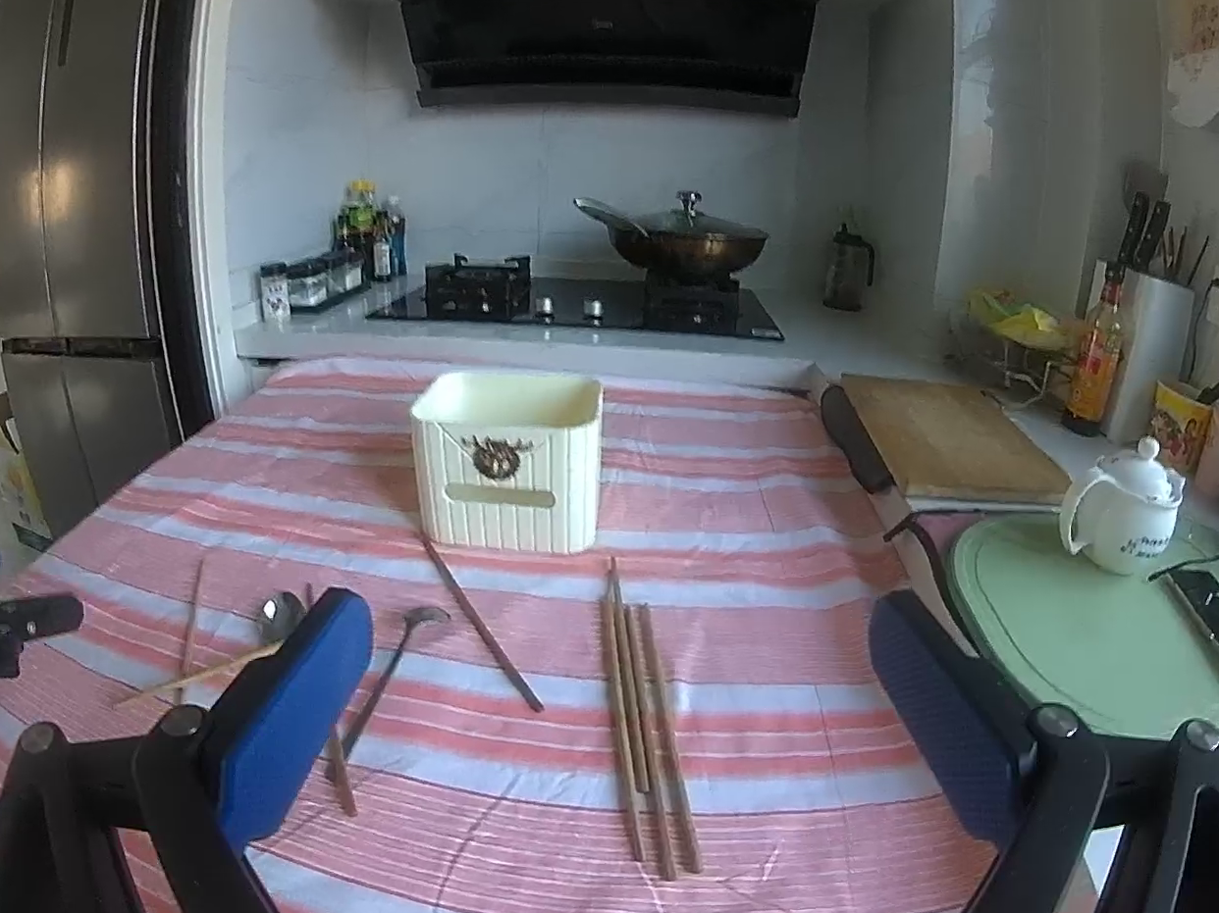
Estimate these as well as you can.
the cream utensil box at (505, 445) z distance from camera = 19.2 inches
closer to camera (the teapot vs the wok) = The teapot
the cutting board at (947, 445) camera distance = 23.1 inches
the cream utensil box at (505, 445) - width = 6.3 inches
